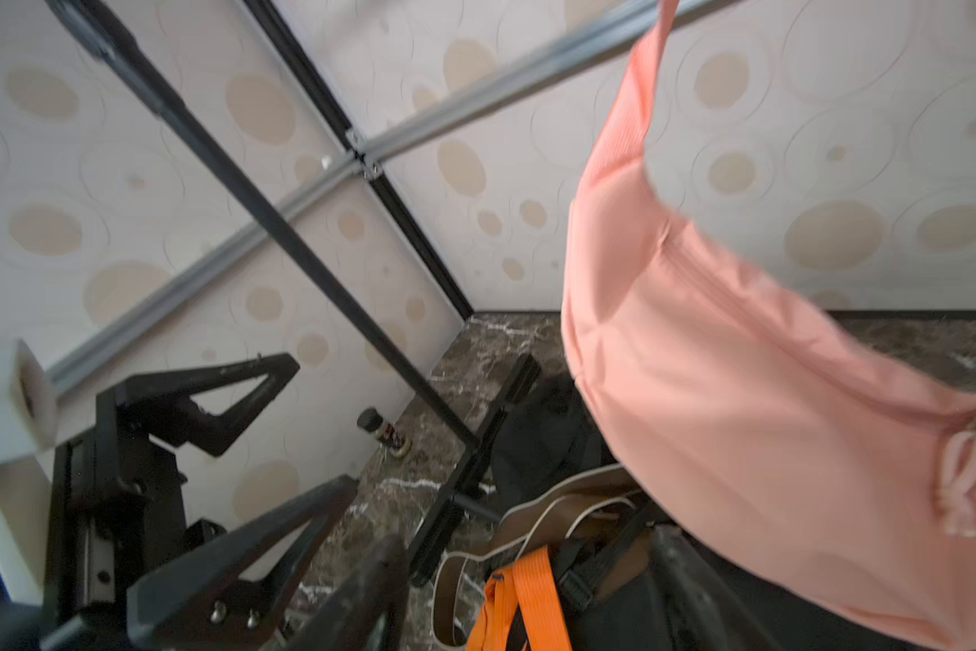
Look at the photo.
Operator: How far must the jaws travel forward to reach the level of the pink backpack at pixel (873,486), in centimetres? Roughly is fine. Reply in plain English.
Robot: The remaining forward travel before the fingers are even with the pink backpack is 7 centimeters.
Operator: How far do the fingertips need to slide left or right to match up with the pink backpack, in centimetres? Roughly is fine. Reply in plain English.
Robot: Measured sideways from the fingers, the position of the pink backpack is 16 centimeters to the right.
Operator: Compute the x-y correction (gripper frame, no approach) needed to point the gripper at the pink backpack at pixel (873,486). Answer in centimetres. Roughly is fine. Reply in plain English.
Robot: Aligning the claw with the pink backpack at pixel (873,486) in the tool frame takes 16 centimeters to the right and 5 centimeters down.
